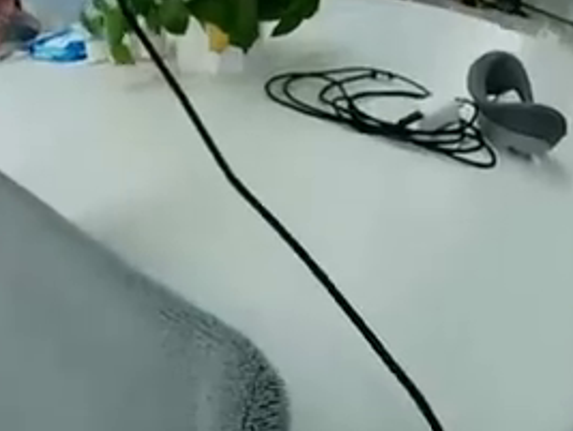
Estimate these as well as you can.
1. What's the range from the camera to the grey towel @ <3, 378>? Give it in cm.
approx. 19.7 centimetres
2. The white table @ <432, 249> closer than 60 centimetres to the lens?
yes
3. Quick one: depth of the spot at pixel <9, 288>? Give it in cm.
approx. 21.4 centimetres
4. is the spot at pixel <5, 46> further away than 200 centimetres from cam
no
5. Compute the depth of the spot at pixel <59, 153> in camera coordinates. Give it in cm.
approx. 46.5 centimetres
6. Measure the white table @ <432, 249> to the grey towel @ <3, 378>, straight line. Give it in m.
approx. 0.326 metres
